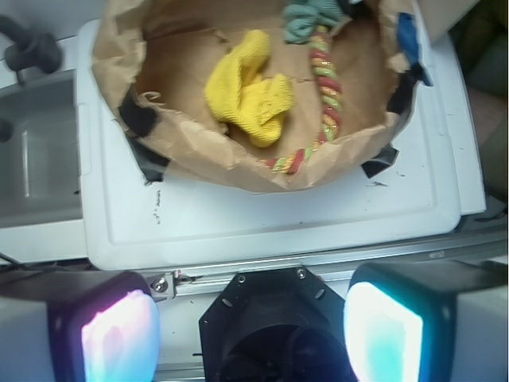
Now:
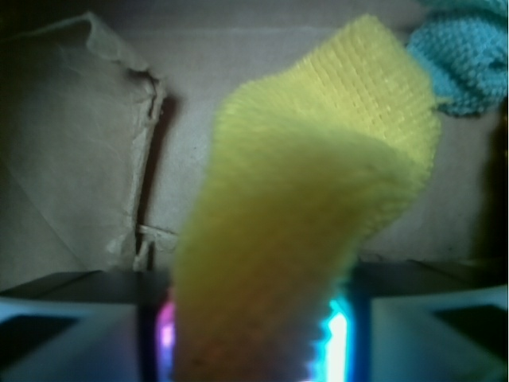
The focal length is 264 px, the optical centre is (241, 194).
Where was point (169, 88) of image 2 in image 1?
[227, 46]
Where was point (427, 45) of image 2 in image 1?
[288, 28]
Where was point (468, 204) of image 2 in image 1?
[306, 63]
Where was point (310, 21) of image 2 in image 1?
[260, 27]
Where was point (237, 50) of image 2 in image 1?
[243, 36]
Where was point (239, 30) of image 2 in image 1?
[243, 31]
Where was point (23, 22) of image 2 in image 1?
[183, 31]
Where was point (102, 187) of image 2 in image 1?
[213, 69]
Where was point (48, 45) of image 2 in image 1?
[194, 36]
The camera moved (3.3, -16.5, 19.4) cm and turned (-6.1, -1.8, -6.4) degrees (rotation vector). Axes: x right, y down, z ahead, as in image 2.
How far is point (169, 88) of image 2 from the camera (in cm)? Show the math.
In image 1: (227, 46)
Lens distortion: small
With the camera's turn undone = (227, 46) rotated by (6.1, 1.8, 6.4) degrees = (254, 6)
Shift in x = 254 - 169 = 85 px
Pixels from centre = 254 - 241 = 13 px
Depth = (focal length * move right - pixels from centre * move ahead) / shift = (264 * 3.3 - 13 * 19.4) / 85 = (871.2 - 252.2) / 85 = 619 / 85 = 7.3 cm
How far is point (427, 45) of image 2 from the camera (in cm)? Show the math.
In image 1: (288, 28)
Lens distortion: too large to triangulate
Estimated depth: about 6.2 cm
